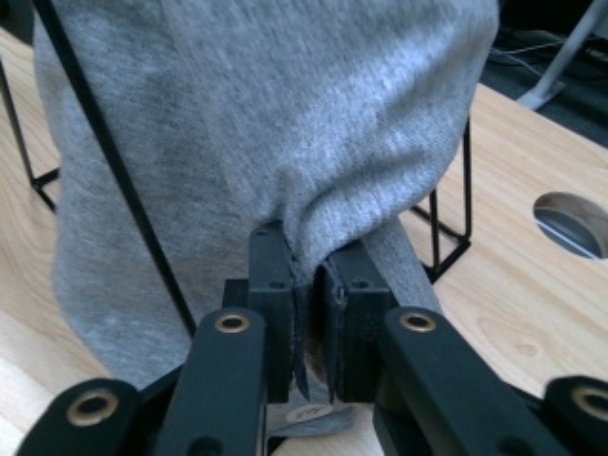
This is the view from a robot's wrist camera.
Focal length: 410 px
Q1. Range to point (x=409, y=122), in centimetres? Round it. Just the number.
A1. 10

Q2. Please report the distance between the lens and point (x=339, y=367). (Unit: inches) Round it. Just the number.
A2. 3

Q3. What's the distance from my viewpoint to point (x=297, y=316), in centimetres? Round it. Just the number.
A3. 9

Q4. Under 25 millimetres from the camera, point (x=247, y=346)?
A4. No.

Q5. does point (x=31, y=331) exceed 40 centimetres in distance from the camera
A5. No.

